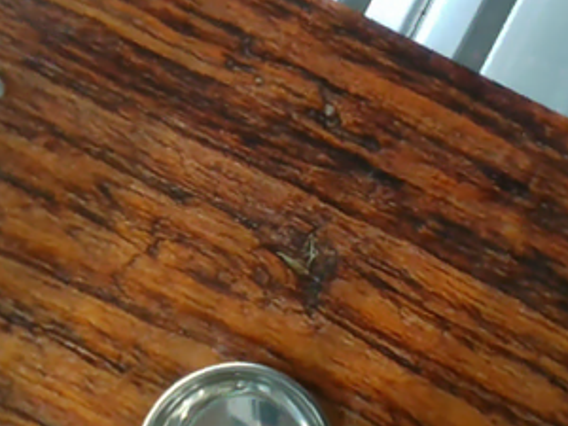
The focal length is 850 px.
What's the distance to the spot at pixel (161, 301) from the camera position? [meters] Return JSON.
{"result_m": 0.283}

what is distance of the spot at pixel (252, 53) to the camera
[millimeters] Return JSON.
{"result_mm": 278}

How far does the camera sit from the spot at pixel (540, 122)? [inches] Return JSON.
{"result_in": 10.5}

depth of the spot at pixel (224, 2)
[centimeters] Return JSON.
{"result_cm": 27.8}

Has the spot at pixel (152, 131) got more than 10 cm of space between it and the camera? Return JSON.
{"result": true}

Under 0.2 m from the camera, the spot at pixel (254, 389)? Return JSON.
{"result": false}

